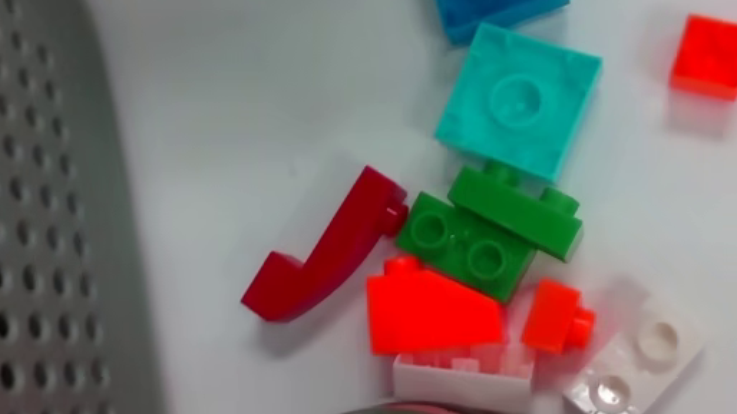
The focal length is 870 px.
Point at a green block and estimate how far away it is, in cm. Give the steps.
Position in the image: (465, 248)
Edge pixels: (407, 218), (523, 276)
Span in pixels = √((523 − 407)² + (276 − 218)²) = 130 px
Real span ≈ 3.1 cm
Depth = focal length × real span ÷ span in pixels = 870 × 3.1 ÷ 130 = 20.7 cm
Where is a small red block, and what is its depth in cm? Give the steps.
Position in the image: (713, 56)
Edge pixels: (705, 93), (721, 20)
Span in pixels = √((721 − 705)² + (93 − 20)²) = 75 px
Real span ≈ 1.7 cm
Depth = focal length × real span ÷ span in pixels = 870 × 1.7 ÷ 75 = 19.7 cm
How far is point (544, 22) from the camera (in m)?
0.226
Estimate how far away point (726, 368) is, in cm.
20.0
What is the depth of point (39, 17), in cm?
22.8
